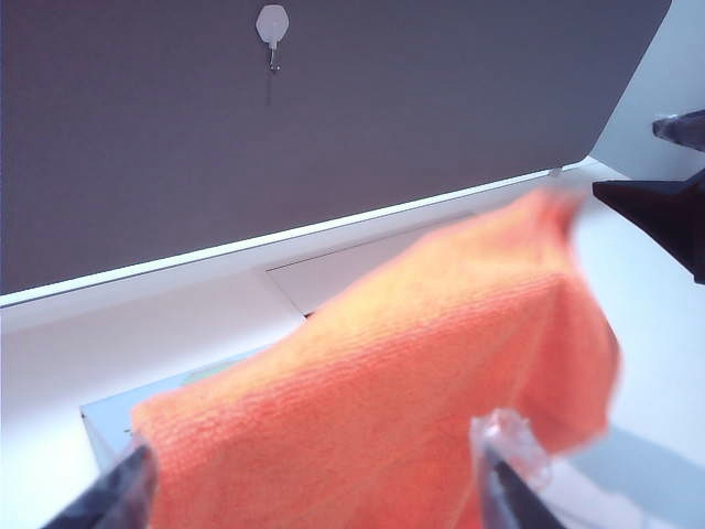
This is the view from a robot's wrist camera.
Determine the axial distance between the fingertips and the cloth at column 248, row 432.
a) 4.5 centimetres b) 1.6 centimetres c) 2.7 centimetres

a)

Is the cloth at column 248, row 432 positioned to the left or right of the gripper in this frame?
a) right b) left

b)

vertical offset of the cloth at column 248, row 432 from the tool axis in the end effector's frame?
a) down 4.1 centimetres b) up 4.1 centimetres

a)

